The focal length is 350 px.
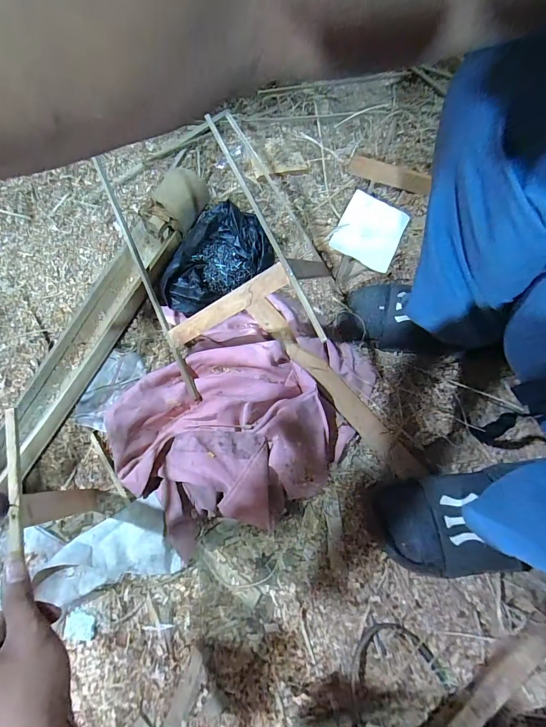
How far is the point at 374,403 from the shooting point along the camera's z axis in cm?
56.1

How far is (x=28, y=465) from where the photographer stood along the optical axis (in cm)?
44.3

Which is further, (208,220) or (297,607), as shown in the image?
(208,220)

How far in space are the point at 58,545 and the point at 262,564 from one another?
0.265 meters

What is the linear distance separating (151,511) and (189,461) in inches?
3.27

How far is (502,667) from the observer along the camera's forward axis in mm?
462

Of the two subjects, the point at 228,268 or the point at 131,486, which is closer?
the point at 131,486

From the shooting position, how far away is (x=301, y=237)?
2.058 ft

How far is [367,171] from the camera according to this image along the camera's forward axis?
0.659 meters

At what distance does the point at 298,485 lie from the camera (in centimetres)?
48.8

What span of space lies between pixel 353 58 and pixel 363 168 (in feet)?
1.784

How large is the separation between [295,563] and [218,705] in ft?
0.558

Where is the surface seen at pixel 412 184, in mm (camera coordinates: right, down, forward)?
(250, -339, 666)

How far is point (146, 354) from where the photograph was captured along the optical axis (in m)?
0.549

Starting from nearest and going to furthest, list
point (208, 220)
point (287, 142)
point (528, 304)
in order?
1. point (528, 304)
2. point (208, 220)
3. point (287, 142)

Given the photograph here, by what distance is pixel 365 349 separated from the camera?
1.936 ft

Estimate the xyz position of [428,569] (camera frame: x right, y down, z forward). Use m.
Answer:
(0.181, 0.245, 0.492)

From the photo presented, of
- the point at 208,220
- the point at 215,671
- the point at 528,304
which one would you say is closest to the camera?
the point at 528,304

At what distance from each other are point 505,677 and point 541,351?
35.5 centimetres

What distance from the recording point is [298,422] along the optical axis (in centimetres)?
49.4

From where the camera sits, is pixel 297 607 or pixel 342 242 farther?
pixel 342 242

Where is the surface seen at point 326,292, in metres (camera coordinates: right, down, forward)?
(0.084, -0.128, 0.610)

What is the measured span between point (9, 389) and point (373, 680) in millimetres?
609
